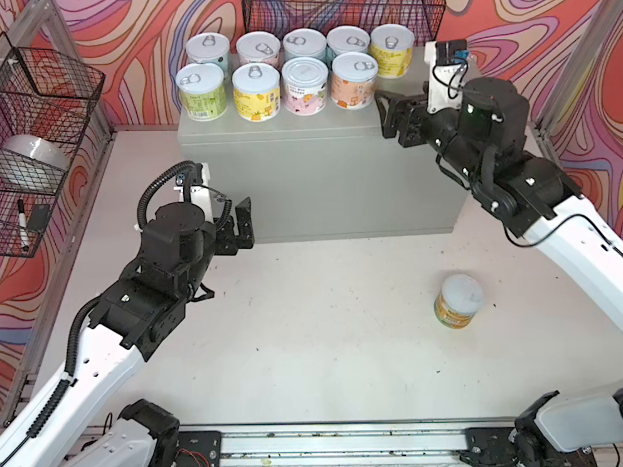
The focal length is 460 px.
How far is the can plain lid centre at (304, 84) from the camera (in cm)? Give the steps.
Real size: about 10.3 cm
Endpoints: (304, 54), (304, 115)
Size in pixels = 115 - 54 = 61 px
Depth = focal length * real size / size in pixels = 460 * 10.3 / 61 = 77.7 cm
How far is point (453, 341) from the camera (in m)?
0.88
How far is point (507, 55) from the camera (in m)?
1.13
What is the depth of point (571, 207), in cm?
48.8
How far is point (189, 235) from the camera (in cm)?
53.5
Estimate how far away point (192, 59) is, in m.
0.77
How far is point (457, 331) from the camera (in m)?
0.89
